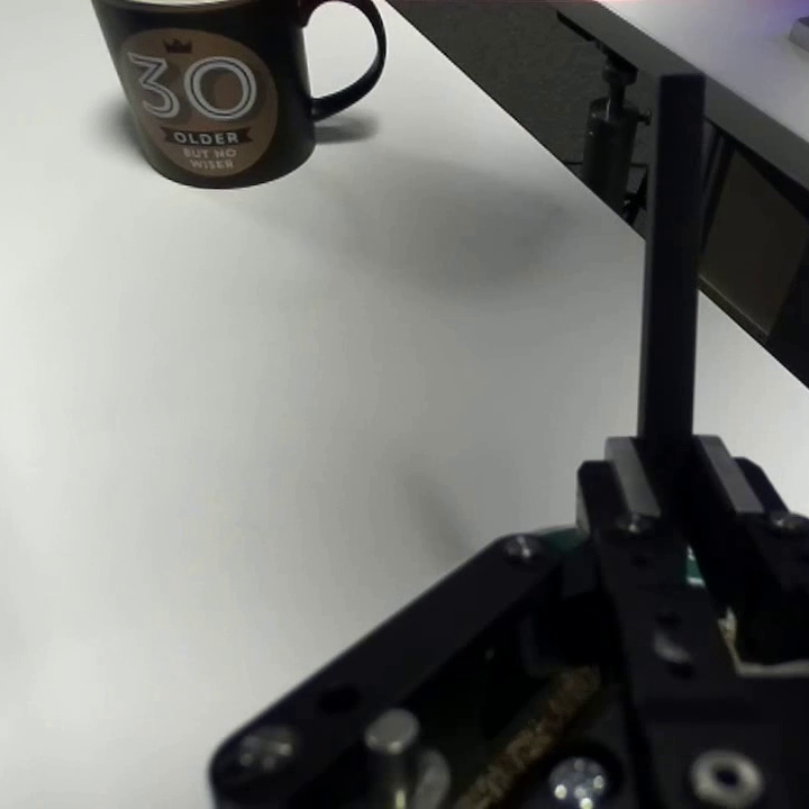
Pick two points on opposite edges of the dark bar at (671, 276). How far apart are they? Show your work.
Actual size ≈ 8.1 cm
Edges: (664, 458), (680, 74)
Apparent size = √((680 − 664)² + (458 − 74)²) = 384 px
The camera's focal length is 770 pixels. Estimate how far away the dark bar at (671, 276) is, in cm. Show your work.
Distance from the camera = focal length × actual size / apparent size = 770 × 8.1 / 384 = 16.2 cm
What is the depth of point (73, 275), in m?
0.336
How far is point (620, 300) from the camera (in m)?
0.345
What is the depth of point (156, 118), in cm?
35.7
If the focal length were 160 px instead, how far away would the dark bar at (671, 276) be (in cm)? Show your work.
Distance from the camera = focal length × actual size / apparent size = 160 × 8.1 / 384 = 3.4 cm
